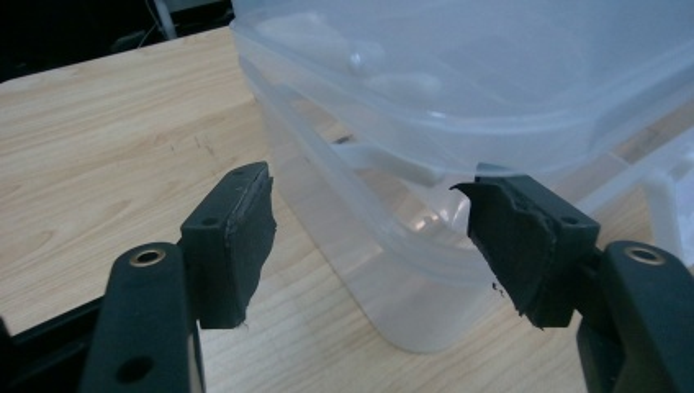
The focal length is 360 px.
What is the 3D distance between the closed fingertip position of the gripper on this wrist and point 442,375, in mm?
125

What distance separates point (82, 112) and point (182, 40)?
15.4cm

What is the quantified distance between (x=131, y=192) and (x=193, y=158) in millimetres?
53

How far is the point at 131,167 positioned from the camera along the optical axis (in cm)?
28.3

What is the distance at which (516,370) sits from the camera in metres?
0.188

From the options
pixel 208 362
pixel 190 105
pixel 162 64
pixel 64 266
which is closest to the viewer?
pixel 208 362

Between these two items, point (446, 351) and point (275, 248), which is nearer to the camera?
point (446, 351)

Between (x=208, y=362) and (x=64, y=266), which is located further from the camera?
(x=64, y=266)

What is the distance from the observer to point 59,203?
258 millimetres

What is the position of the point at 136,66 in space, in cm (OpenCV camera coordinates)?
(-23.1, -14.3, 38.7)

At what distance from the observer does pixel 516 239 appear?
84mm

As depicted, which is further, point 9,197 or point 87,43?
point 87,43

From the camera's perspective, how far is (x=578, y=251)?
0.072 m

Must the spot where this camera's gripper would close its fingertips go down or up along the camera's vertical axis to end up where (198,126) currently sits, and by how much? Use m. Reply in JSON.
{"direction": "up", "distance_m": 0.065}

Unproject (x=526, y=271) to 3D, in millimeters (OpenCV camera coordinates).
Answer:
(41, 17, 81)

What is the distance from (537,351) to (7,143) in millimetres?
432

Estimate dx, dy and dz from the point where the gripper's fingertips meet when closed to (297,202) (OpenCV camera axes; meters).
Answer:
(-0.044, 0.002, 0.130)

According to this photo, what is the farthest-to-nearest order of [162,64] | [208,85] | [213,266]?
[162,64] > [208,85] > [213,266]

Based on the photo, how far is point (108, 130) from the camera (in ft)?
1.031

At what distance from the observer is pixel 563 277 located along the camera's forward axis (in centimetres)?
7.4

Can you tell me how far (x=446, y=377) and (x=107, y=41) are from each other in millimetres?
2086

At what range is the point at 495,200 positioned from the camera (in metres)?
0.093

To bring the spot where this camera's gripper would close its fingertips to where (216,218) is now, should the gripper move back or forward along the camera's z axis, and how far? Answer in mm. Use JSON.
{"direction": "back", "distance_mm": 34}

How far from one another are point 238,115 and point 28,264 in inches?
7.41

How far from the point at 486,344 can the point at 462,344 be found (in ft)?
0.045

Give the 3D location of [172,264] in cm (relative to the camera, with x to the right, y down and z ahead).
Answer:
(-3.4, 1.3, 7.0)

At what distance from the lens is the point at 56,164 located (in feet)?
0.938
